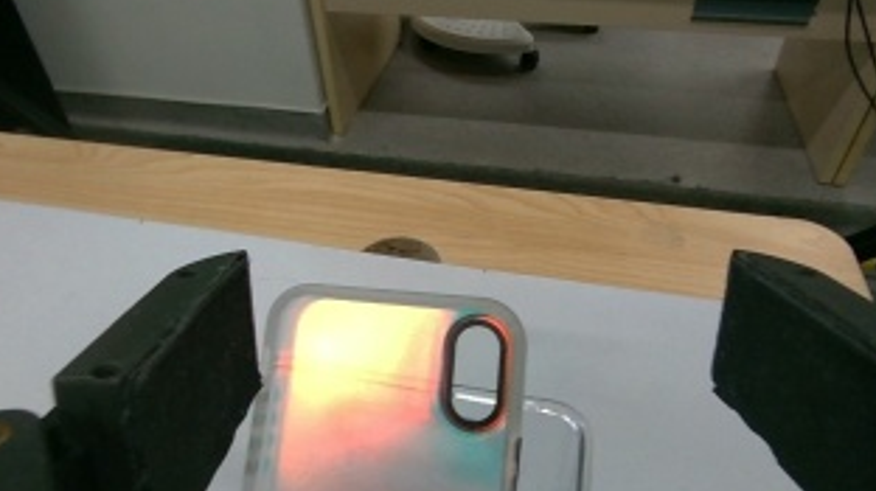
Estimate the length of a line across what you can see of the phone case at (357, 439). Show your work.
Actual size: about 7.3 cm
Opposite edges: (251, 432), (517, 450)
Apparent size = sqrt((517 - 251)^2 + (450 - 432)^2) = 267 px
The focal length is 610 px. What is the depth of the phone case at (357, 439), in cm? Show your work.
Depth = focal length * actual size / apparent size = 610 * 7.3 / 267 = 16.7 cm
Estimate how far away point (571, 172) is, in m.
1.41
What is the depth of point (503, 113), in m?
1.61
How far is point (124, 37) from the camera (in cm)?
148.9
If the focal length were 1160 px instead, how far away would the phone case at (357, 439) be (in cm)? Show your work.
Depth = focal length * actual size / apparent size = 1160 * 7.3 / 267 = 31.7 cm
